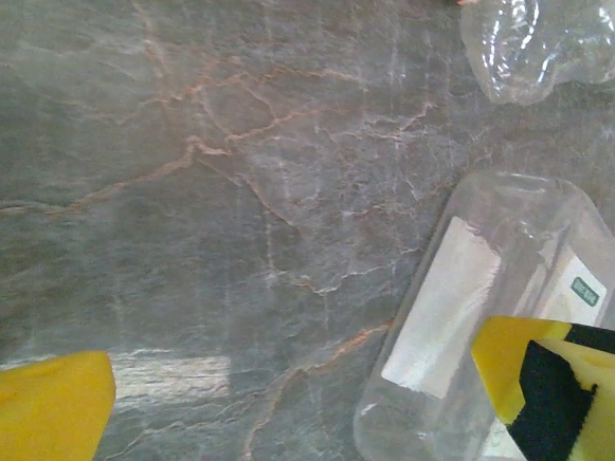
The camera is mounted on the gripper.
In this photo, is the bottle @ (x=542, y=268) on the right or the left side of the gripper?
right
The direction from the white label @ (x=432, y=344) to the bottle @ (x=542, y=268) in the image: down or up?
up
Relative to the bottle @ (x=542, y=268), is the white label @ (x=432, y=344) on the left or the right in the image?
left
